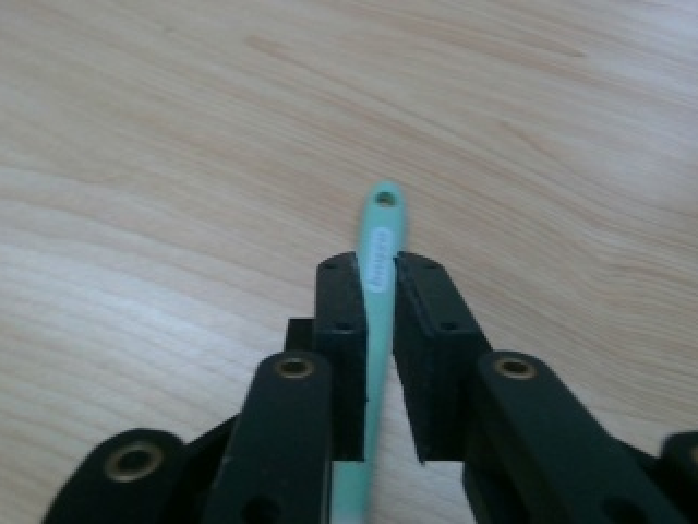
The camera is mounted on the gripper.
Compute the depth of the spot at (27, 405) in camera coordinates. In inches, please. That's 5.3in.
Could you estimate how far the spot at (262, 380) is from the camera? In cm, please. Its depth is about 6.8cm.
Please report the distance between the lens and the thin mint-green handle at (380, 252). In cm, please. Around 15.8cm.
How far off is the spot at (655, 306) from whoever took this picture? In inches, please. It's roughly 6.5in from the lens.
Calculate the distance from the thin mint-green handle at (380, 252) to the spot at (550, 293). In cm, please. Estimated: 6.1cm.
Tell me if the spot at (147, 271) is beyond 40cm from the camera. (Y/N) N
